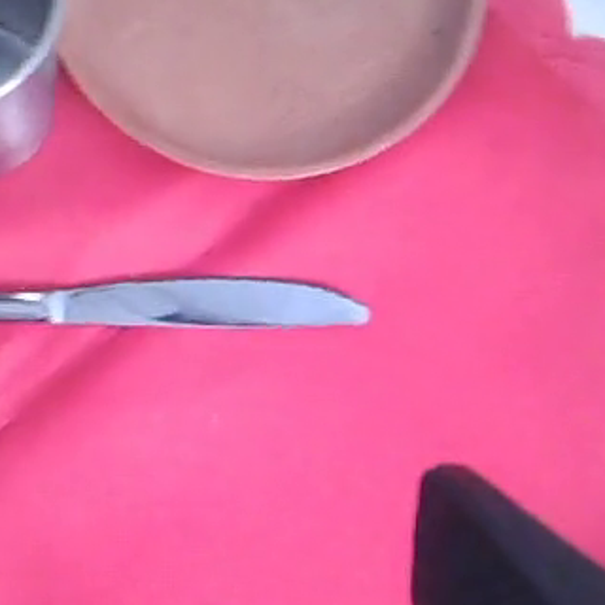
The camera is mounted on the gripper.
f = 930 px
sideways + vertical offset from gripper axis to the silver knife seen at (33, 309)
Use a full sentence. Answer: Aligning the claw with the silver knife seen at (33, 309) in the gripper's frame takes 1.8 inches left and 1.6 inches down.
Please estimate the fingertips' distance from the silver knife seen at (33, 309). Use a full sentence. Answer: Distance from the claw tips to the silver knife seen at (33, 309) is estimated at 7.6 inches.
